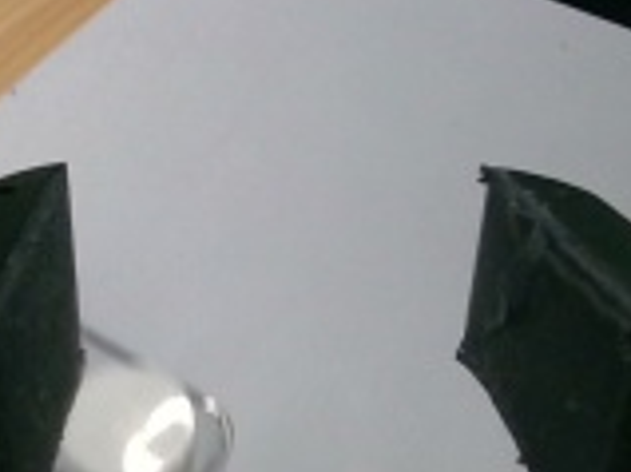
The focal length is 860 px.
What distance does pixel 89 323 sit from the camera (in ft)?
0.927

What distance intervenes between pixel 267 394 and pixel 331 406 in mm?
21

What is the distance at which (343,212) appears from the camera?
331mm

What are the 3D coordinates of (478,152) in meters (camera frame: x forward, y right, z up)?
(0.362, 0.064, 0.033)

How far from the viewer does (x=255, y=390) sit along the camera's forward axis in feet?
0.901

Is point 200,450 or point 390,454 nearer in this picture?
point 200,450

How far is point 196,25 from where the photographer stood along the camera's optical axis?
1.285 feet

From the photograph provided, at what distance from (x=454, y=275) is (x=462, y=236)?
0.021 m

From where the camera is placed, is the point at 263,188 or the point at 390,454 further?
the point at 263,188

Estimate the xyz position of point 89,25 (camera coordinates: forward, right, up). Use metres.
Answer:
(0.383, -0.101, 0.093)

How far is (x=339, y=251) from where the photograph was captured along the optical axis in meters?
0.318

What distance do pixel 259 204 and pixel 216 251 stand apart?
0.096 feet

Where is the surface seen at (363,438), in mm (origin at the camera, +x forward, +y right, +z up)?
(270, 14, -64)

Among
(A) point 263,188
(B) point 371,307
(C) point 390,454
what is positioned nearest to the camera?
(C) point 390,454

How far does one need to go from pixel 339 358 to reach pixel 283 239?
0.054m

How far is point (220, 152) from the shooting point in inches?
13.51

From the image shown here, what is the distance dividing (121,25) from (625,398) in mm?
339

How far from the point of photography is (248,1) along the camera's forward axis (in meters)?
0.407

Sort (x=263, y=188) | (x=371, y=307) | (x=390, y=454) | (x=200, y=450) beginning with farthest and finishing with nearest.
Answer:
(x=263, y=188) > (x=371, y=307) > (x=390, y=454) > (x=200, y=450)

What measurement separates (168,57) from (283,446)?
19.0 centimetres

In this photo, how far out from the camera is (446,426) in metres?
0.276

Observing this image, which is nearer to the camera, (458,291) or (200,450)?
(200,450)

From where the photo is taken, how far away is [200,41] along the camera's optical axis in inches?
15.18
